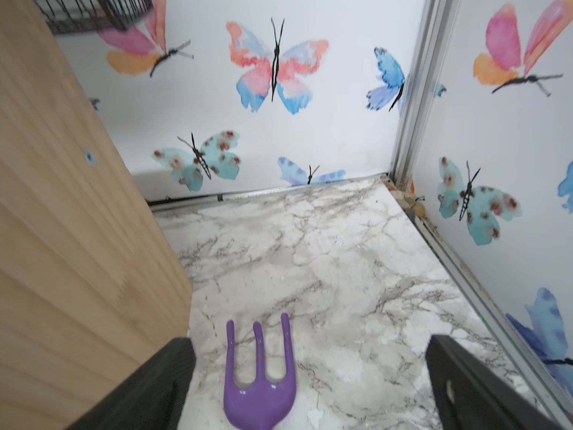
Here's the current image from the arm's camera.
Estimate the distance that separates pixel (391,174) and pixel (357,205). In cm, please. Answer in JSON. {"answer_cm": 14.5}
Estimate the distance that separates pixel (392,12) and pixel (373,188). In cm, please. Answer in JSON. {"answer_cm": 25.5}
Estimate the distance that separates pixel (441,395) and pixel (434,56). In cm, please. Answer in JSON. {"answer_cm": 44.0}
